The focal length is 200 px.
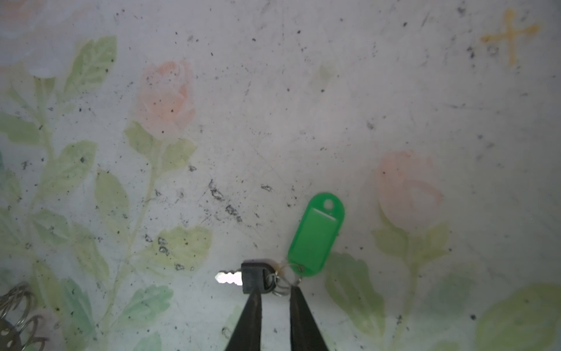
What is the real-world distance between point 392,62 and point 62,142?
9.02 inches

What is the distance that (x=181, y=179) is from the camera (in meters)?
0.131

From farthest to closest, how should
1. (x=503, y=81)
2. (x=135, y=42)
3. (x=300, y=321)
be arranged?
(x=135, y=42), (x=503, y=81), (x=300, y=321)

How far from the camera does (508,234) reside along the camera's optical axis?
103 millimetres

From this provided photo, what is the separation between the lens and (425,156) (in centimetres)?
10.9

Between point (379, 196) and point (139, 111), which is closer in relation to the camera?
point (379, 196)

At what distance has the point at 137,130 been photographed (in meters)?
0.135

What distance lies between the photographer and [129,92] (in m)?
0.136

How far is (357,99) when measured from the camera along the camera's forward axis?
0.114m

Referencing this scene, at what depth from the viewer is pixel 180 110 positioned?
13.1 centimetres

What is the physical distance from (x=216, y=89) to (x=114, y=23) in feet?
0.294

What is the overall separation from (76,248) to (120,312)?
0.055 metres

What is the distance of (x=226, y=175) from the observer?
0.126m

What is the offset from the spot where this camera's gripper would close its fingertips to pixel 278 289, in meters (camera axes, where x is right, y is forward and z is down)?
(0.001, 0.026, 0.010)

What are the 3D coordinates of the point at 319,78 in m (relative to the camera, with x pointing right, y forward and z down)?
(0.026, 0.117, -0.058)

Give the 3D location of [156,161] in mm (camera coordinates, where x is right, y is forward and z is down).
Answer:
(-81, 133, -14)

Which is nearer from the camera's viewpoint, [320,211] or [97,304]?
[320,211]

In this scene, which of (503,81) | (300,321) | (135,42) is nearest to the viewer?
(300,321)

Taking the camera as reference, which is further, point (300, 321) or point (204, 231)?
point (204, 231)

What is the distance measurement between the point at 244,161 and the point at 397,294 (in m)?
0.116

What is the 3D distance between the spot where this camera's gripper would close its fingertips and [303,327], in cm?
2.9

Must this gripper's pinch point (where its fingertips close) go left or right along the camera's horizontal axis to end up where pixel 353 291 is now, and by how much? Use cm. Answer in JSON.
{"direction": "right", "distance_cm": 4.5}

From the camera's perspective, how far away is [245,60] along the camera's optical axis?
123 mm

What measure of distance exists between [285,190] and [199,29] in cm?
11.3

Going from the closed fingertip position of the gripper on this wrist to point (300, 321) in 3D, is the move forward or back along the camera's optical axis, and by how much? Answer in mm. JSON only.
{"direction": "back", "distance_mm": 25}

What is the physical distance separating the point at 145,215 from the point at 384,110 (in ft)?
0.539

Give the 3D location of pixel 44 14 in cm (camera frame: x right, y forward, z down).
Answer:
(-17.1, 14.6, -11.7)
